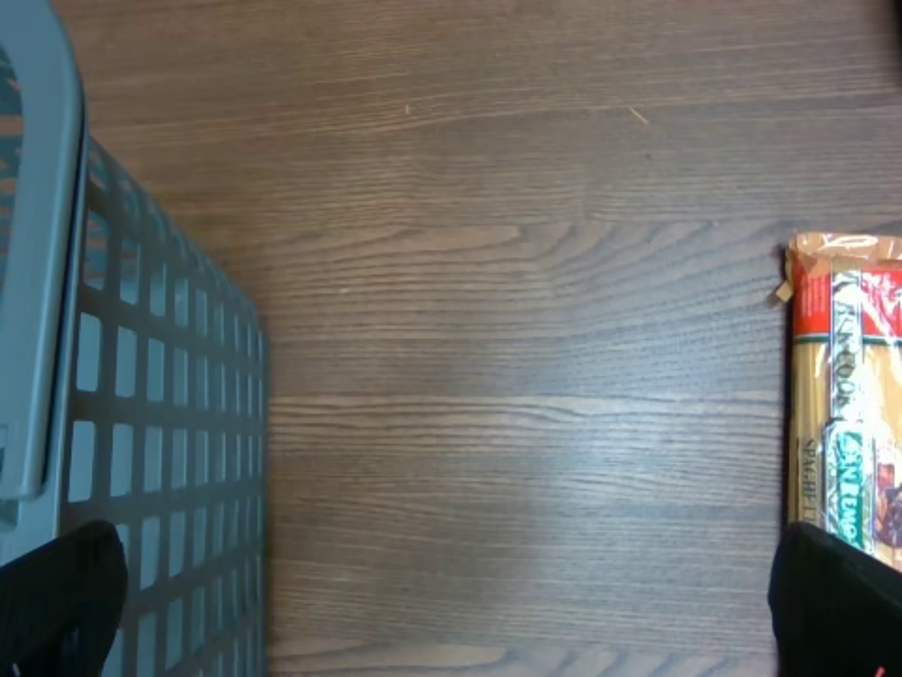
How far forward until the jaws are level with the long pasta packet at (869, 461)?

around 22.0 cm

What is the grey slatted basket at (49, 341)'s position relative to the fingertips, in the tool frame?

10.0 cm to the left, then 0.3 cm up, then 7.0 cm forward

Which side of the fingers is the long pasta packet at (869, 461) on, and how far over?

25.4 cm to the right

